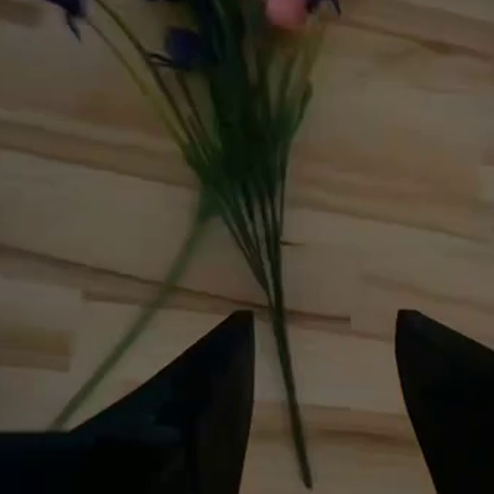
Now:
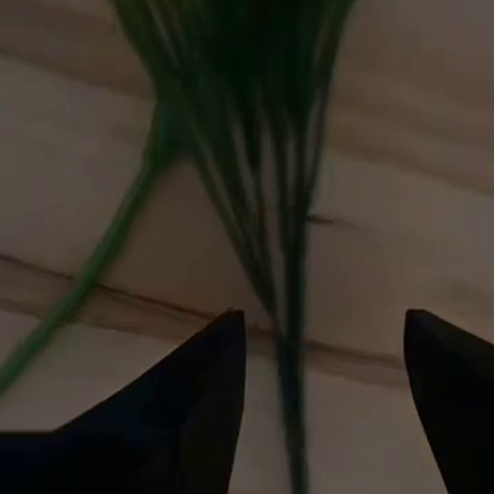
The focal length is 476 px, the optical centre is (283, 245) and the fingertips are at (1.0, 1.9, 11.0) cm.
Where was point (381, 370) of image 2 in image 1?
[337, 325]
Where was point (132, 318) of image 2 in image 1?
[195, 304]
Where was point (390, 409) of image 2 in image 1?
[343, 346]
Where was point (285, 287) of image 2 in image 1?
[272, 281]
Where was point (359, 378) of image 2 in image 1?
[321, 330]
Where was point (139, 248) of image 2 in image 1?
[195, 265]
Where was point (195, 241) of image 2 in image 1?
[225, 259]
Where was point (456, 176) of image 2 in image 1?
[364, 213]
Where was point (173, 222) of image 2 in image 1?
[212, 250]
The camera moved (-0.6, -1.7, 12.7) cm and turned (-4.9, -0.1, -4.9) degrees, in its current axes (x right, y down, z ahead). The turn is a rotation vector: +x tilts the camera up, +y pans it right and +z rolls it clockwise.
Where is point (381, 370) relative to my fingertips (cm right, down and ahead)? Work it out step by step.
In image 1: (337, 325)
Lens distortion: small
Corrected for the turn = (337, 325) rotated by (4.9, 0.1, 4.9) degrees = (332, 288)
Disparity in y = 288 − 370 = -82 px
Pixels from centre = 288 − 245 = 43 px
Depth = (focal length × move down − pixels from centre × move ahead) / disparity = (476 × (-1.7) − 43 × 12.7) / (-82) = (-809.2 − 546.1) / (-82) = -1355.3 / (-82) = 16.5 cm
Right of the camera = (x − centre x) × depth / focal length = (381 − 283) × 16.5 / 476 = 3.4 cm
Down from the camera = (y − centre y) × depth / focal length = (370 − 245) × 16.5 / 476 = 4.3 cm
From the fingertips = (right, down, depth) − fingertips = (3.4, 4.3, 16.5) − (1.0, 1.9, 11.0) = (2.4, 2.4, 5.5) cm
Between the fingers? no
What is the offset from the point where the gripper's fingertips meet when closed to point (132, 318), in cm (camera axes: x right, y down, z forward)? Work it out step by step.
In image 1: (195, 304)
Lens distortion: small
Corrected for the turn = (195, 304) rotated by (4.9, 0.1, 4.9) degrees = (193, 255)
Disparity in y = 255 − 318 = -63 px
Pixels from centre = 255 − 245 = 10 px
Depth = (focal length × move down − pixels from centre × move ahead) / disparity = (476 × (-1.7) − 10 × 12.7) / (-63) = (-809.2 − 127) / (-63) = -936.2 / (-63) = 14.9 cm
Right of the camera = (x − centre x) × depth / focal length = (132 − 283) × 14.9 / 476 = -4.7 cm
Down from the camera = (y − centre y) × depth / focal length = (318 − 245) × 14.9 / 476 = 2.3 cm
From the fingertips = (right, down, depth) − fingertips = (-4.7, 2.3, 14.9) − (1.0, 1.9, 11.0) = (-5.7, 0.4, 3.9) cm
Between the fingers? no
